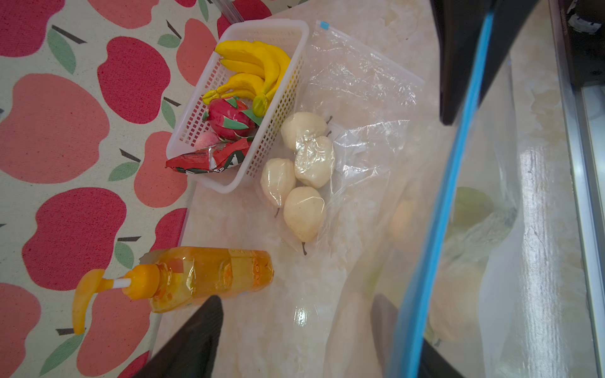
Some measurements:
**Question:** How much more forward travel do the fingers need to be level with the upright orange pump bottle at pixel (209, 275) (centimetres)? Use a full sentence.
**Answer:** Along where the gripper points, the separation between its tips and the upright orange pump bottle at pixel (209, 275) is 14.2 centimetres.

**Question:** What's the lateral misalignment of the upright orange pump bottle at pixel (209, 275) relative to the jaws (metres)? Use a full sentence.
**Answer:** The TCP must translate sideways to align with the upright orange pump bottle at pixel (209, 275), by 0.121 metres left.

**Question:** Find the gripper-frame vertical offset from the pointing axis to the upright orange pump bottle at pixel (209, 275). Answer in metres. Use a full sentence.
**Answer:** The TCP, moving up or down in the gripper's own frame to center on the upright orange pump bottle at pixel (209, 275), needs to go 0.143 metres down.

